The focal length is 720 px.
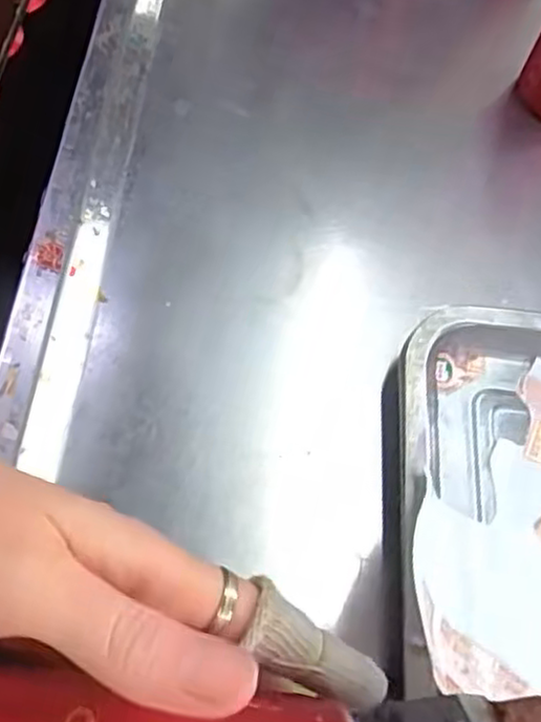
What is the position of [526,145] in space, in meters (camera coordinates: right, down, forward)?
(0.166, -0.145, 0.517)

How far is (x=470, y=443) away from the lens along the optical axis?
385 millimetres

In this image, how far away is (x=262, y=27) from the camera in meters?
0.53

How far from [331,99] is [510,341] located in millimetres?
208

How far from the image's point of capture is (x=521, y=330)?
0.40 meters

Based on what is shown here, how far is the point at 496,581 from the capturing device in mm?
351

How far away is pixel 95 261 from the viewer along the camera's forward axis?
39.6 cm

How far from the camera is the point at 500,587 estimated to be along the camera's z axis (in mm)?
352

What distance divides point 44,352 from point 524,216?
0.33m

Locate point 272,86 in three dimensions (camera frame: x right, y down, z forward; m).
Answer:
(-0.002, -0.186, 0.494)

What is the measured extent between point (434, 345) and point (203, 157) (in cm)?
18.0

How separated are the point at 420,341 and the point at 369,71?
228mm

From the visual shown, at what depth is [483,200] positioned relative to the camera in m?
0.50

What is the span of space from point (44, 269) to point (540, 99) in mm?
364

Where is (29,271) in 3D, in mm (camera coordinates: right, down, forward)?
(-134, -50, 384)

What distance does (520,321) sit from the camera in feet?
1.33

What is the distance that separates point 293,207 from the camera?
17.28 inches

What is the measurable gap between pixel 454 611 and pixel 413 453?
7.2 centimetres
